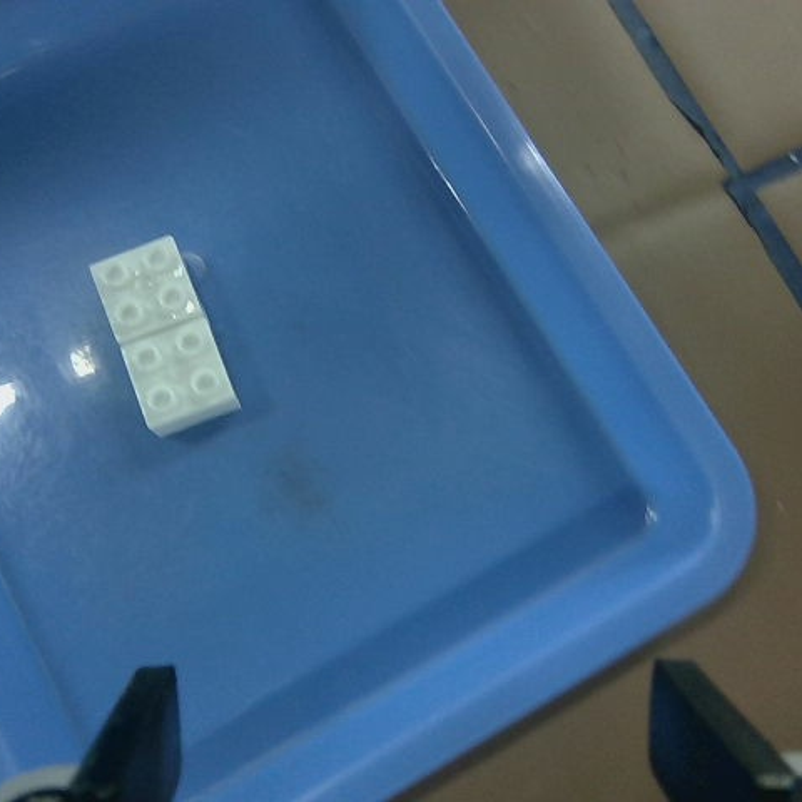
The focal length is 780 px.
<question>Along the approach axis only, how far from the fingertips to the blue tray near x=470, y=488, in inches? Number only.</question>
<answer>5</answer>
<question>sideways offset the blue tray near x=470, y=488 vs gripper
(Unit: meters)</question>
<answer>right: 0.03</answer>
